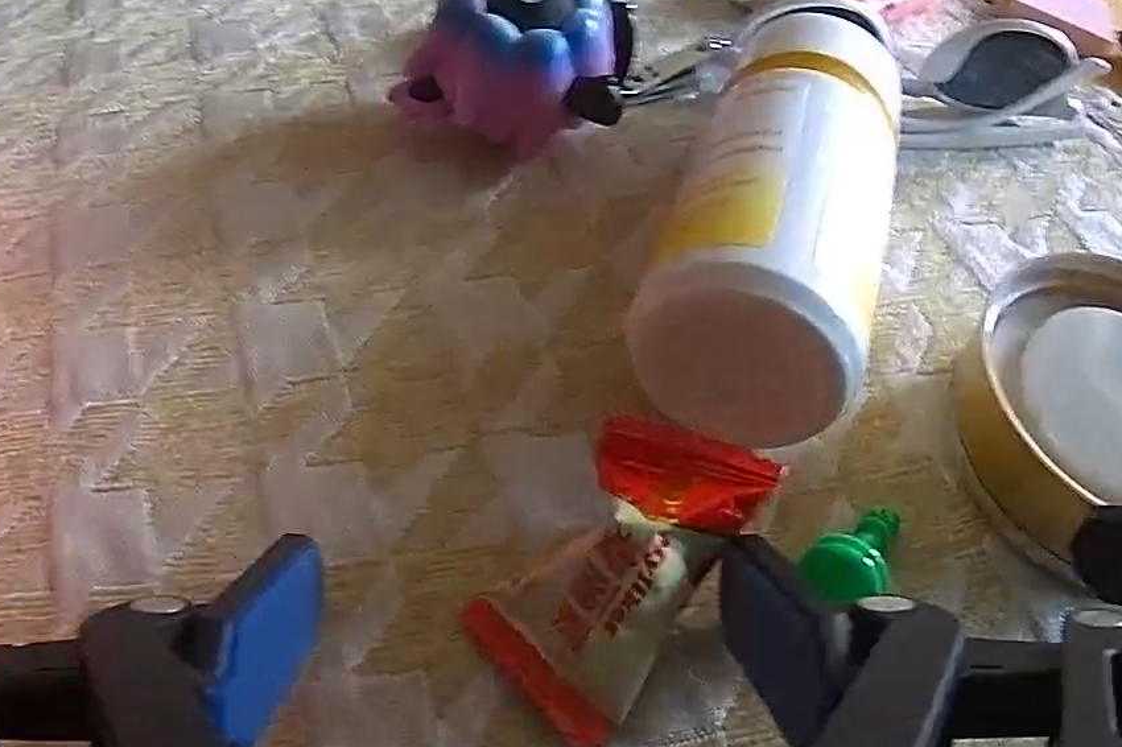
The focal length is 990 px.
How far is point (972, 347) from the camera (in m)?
0.183
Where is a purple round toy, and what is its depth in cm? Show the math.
Pixel: (528, 49)
Edge pixels: (434, 18), (618, 83)
Span in pixels = sqrt((618 - 434)**2 + (83 - 18)**2) = 195 px
Real span ~ 4.7 cm
Depth = focal length * real span / span in pixels = 990 * 4.7 / 195 = 23.9 cm
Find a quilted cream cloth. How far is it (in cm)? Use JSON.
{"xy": [205, 305], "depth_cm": 21.4}
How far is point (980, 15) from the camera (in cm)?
32.6
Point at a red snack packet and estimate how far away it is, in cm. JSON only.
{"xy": [580, 627], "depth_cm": 15.0}
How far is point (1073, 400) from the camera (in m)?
0.176
